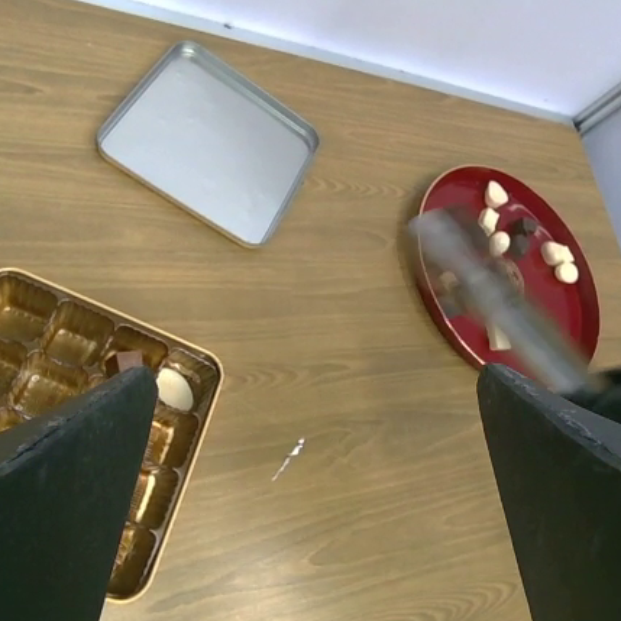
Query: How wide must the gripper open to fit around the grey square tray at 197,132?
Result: Around 18.8 cm, I'd say.
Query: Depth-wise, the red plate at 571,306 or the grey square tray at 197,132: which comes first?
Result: Closer: the grey square tray
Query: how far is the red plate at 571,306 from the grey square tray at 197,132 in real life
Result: The distance is about 52.6 cm.
